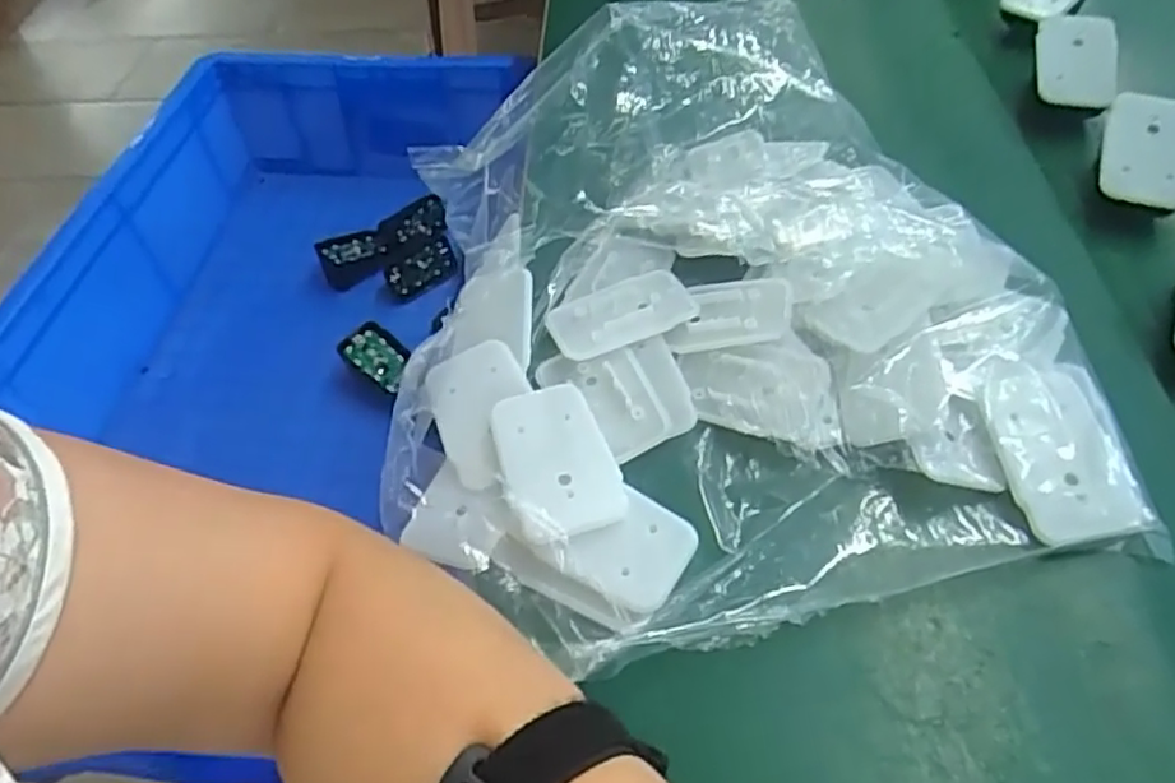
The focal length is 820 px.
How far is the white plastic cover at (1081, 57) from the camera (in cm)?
48.2
